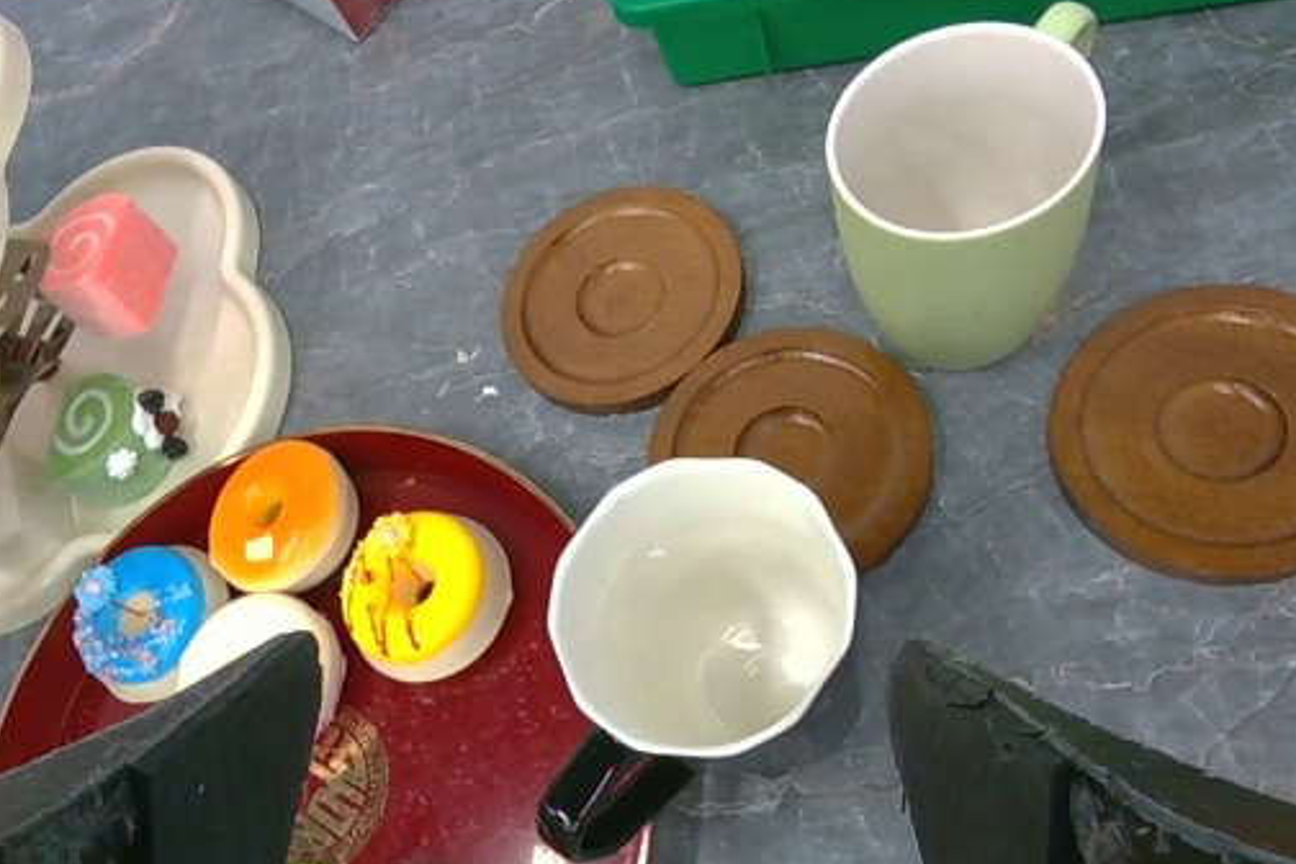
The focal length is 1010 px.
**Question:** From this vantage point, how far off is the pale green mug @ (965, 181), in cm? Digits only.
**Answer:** 37.0

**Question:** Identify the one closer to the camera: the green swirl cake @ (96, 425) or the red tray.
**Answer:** red tray

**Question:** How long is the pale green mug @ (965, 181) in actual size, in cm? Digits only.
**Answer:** 11.7

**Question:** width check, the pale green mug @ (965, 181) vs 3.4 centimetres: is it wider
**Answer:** Yes.

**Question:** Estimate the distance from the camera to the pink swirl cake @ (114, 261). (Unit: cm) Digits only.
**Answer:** 43.5

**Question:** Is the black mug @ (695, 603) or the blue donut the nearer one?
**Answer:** black mug

